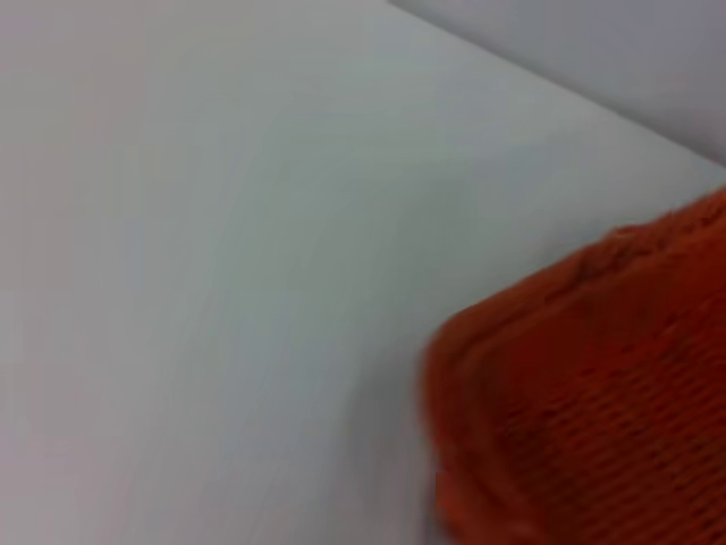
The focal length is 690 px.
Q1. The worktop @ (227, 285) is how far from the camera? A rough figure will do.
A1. The worktop @ (227, 285) sits 292 mm from the camera.

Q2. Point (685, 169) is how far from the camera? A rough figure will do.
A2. Point (685, 169) sits 427 mm from the camera.

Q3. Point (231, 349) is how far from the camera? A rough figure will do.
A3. Point (231, 349) sits 280 mm from the camera.

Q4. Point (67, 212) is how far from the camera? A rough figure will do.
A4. Point (67, 212) sits 284 mm from the camera.

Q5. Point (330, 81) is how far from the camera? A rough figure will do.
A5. Point (330, 81) sits 364 mm from the camera.

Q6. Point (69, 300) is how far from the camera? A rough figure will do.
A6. Point (69, 300) sits 269 mm from the camera.

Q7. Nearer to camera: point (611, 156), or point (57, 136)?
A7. Checking point (611, 156) against point (57, 136), the one with less depth is point (57, 136).

